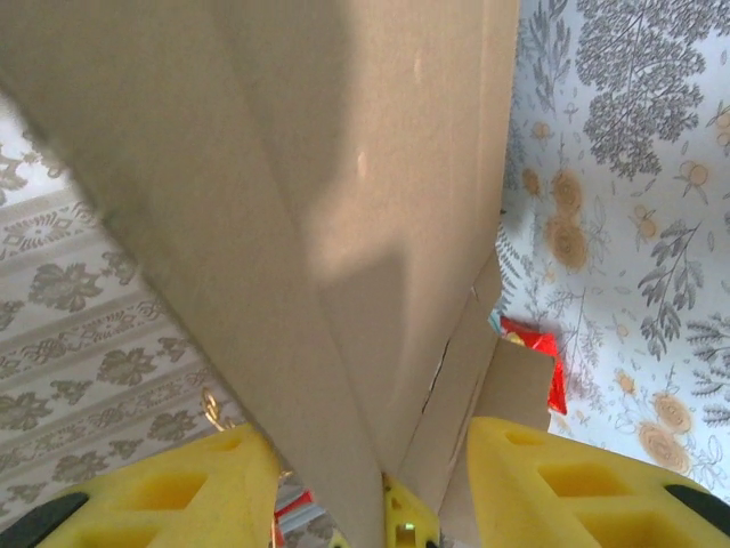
Camera-to-point (700,523) range in centimetres?
5.7cm
Compute the depth of point (623,133) in camera coordinates. Report lengths in centimetres.
26.6cm
What's the camera's distance to point (674,94) in centimetres?
22.9cm
Give me the depth of point (544,80). Report lengths in centimetres.
30.7cm
